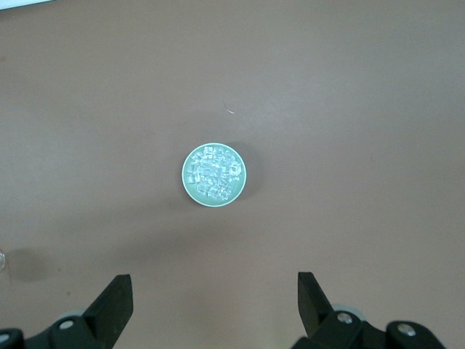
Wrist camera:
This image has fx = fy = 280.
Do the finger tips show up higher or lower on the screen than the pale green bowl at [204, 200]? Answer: lower
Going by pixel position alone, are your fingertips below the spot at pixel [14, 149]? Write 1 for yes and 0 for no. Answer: 1
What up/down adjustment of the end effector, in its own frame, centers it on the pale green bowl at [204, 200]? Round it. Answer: 4 cm down
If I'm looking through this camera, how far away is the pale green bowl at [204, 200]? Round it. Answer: roughly 60 cm
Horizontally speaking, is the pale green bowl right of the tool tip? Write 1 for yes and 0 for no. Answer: 0
